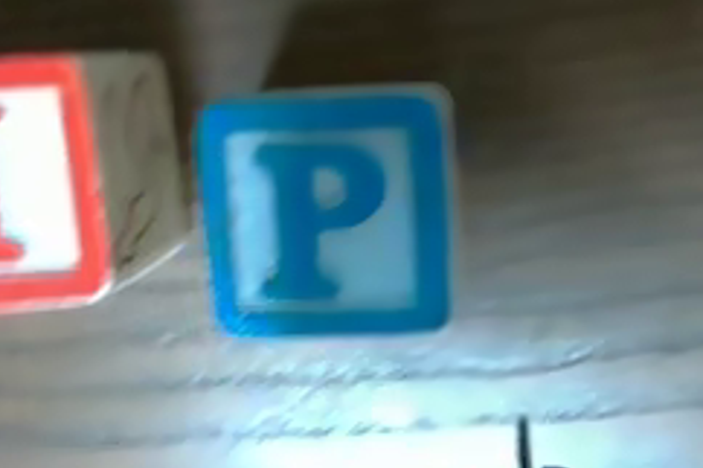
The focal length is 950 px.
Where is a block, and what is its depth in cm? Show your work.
Pixel: (320, 161)
Opposite edges: (204, 219), (453, 206)
Apparent size = √((453 − 204)² + (219 − 206)²) = 249 px
True size ≈ 3.0 cm
Distance = focal length × true size / apparent size = 950 × 3.0 / 249 = 11.4 cm
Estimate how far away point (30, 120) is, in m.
0.113
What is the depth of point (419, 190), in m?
0.115
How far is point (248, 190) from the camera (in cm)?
11.4
